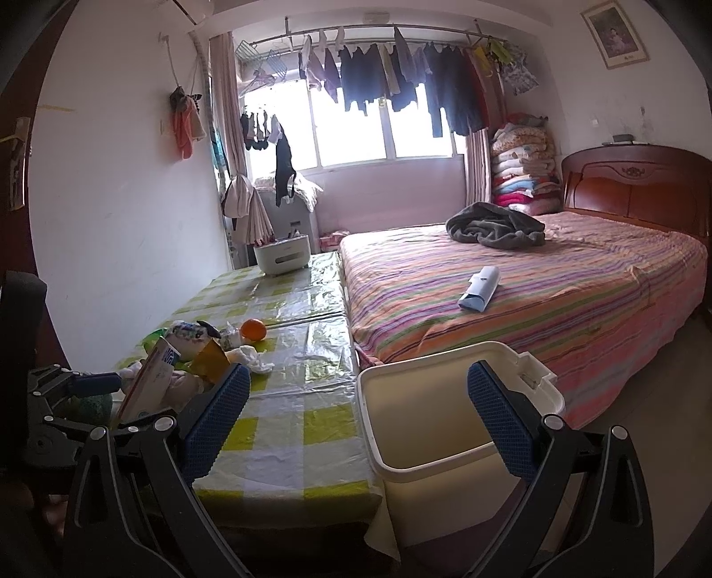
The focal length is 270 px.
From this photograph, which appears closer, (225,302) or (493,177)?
(225,302)

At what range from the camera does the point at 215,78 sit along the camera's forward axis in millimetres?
1332

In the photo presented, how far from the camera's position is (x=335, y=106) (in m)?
2.432

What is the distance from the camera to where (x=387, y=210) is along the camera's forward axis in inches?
110.90

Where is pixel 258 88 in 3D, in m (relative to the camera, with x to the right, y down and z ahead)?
(-0.838, -1.706, 1.717)

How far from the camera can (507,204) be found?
2331 mm

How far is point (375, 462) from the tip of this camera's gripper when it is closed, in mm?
134

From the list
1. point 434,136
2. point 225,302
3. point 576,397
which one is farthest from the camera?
point 434,136

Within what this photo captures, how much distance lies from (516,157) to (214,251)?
2.671m

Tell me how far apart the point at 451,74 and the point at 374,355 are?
2650 mm

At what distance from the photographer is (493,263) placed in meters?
0.695

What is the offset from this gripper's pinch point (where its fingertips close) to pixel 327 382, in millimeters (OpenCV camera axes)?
(-40, 82, 210)

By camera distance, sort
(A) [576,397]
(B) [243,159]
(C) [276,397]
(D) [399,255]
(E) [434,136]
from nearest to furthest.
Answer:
(C) [276,397], (A) [576,397], (D) [399,255], (B) [243,159], (E) [434,136]

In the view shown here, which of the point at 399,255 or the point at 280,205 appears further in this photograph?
the point at 280,205

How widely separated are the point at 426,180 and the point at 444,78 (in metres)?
1.172

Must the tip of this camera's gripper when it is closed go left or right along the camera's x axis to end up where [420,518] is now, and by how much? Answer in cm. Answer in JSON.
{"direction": "right", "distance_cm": 7.1}

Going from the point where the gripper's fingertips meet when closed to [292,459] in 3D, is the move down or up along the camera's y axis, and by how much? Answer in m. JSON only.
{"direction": "down", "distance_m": 0.125}

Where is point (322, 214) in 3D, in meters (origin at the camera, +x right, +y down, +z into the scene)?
(-0.371, -0.804, 2.763)

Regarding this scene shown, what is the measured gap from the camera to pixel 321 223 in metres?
2.793

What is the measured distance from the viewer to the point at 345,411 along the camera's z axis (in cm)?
28.2

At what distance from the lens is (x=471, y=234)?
3.356 ft

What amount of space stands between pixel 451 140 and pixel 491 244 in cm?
243.0

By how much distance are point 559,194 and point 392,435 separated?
107.92 inches

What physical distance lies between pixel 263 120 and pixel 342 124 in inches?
43.60

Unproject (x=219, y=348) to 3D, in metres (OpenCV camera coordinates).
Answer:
(-0.201, 0.083, 0.356)

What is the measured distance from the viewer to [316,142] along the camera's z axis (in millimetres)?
2540

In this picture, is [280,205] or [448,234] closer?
[448,234]
